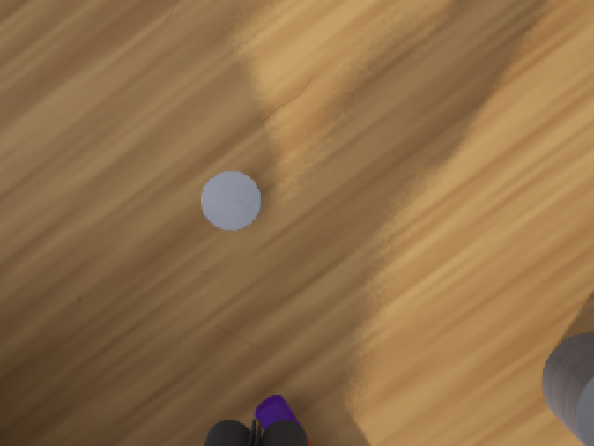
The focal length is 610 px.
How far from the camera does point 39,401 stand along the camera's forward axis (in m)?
0.200

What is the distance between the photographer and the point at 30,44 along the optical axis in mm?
189

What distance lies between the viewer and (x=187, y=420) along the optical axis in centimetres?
19.9

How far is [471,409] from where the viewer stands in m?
0.195

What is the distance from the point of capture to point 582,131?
0.610 ft

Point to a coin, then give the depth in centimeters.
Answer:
(231,200), 18.9 centimeters

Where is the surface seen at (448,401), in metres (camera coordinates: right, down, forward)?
(0.047, 0.055, 0.195)

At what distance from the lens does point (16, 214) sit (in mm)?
194

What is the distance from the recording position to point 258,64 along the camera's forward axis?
18.7 cm

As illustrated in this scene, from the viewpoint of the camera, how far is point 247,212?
0.190 metres

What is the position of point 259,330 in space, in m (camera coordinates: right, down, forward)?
(-0.012, 0.034, 0.195)
